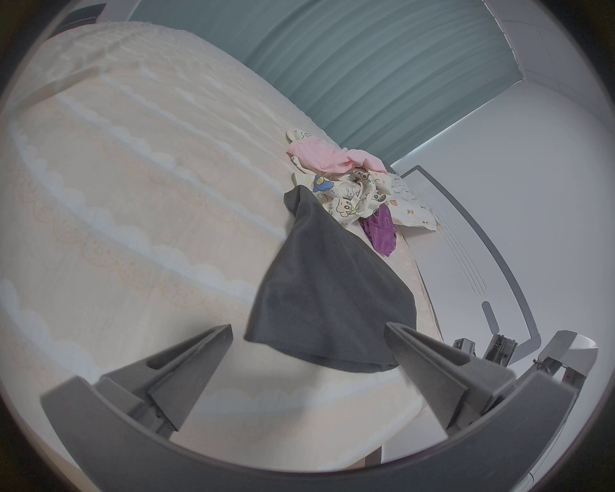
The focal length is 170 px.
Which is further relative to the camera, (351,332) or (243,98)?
(243,98)

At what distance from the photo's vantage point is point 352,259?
0.189 metres

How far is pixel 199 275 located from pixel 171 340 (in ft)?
0.145

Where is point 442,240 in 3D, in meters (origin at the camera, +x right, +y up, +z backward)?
(0.782, 0.036, -0.792)

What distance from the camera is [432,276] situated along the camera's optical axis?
2.465ft

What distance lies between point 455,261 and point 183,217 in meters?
1.054

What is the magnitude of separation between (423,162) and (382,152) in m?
0.446

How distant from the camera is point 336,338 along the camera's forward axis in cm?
13.9

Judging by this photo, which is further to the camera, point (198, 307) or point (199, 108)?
point (199, 108)

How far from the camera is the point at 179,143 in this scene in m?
0.128

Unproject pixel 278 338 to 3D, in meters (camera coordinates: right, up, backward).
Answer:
(-0.021, -0.066, -0.109)

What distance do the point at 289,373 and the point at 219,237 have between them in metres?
0.119

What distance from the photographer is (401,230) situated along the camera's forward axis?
1028mm

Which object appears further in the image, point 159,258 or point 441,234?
point 441,234

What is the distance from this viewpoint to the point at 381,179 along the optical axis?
0.346 metres

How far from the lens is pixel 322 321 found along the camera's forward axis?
139 mm

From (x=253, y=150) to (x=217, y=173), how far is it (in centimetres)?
10.0

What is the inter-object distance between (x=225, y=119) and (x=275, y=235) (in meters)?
0.215

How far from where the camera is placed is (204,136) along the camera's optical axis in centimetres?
15.8

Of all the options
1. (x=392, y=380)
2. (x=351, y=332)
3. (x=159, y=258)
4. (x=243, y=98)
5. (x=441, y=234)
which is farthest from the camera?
(x=441, y=234)

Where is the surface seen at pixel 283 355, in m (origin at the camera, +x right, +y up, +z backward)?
(-0.018, -0.082, -0.112)

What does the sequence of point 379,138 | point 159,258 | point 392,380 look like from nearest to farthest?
point 159,258, point 392,380, point 379,138

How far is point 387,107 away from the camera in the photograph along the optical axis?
1.105m
